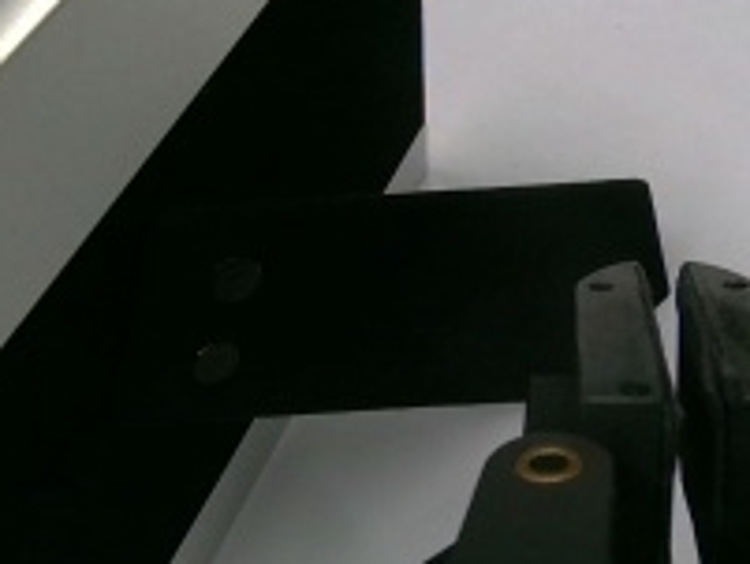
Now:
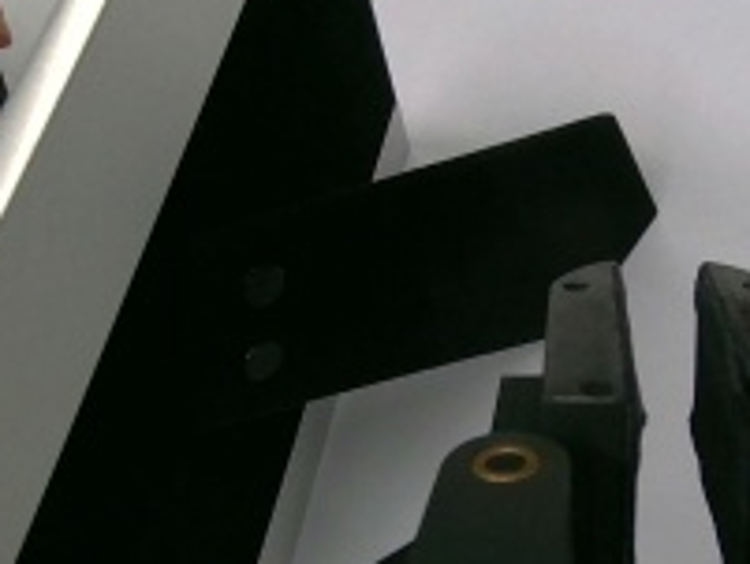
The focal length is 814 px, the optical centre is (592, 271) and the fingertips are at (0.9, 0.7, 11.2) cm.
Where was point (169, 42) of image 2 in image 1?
out of view
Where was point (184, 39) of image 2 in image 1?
out of view
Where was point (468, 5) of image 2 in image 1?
[519, 46]
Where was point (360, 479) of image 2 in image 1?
[296, 512]
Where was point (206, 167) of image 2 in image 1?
[201, 139]
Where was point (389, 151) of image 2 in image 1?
[406, 171]
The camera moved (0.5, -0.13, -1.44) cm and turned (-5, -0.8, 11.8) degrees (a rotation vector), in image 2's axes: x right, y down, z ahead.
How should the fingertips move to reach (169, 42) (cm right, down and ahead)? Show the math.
Match in image 1: out of view, so can't triangulate
Depth: about 12.8 cm
Right of the camera = (x - centre x) * depth / focal length = (169 - 592) * 12.8 / 814 = -6.7 cm
Down from the camera = (y - centre y) * depth / focal length = (42 - 271) * 12.8 / 814 = -3.6 cm
From the fingertips = (right, down, depth) - fingertips = (-6.7, -3.6, 12.8) - (0.9, 0.7, 11.2) = (-7.6, -4.3, 1.6) cm
Between the fingers? no
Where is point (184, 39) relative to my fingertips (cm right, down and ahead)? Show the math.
Match in image 1: out of view, so can't triangulate
Depth: about 13.1 cm
Right of the camera = (x - centre x) * depth / focal length = (184 - 592) * 13.1 / 814 = -6.6 cm
Down from the camera = (y - centre y) * depth / focal length = (39 - 271) * 13.1 / 814 = -3.7 cm
From the fingertips = (right, down, depth) - fingertips = (-6.6, -3.7, 13.1) - (0.9, 0.7, 11.2) = (-7.5, -4.4, 1.9) cm
Between the fingers? no
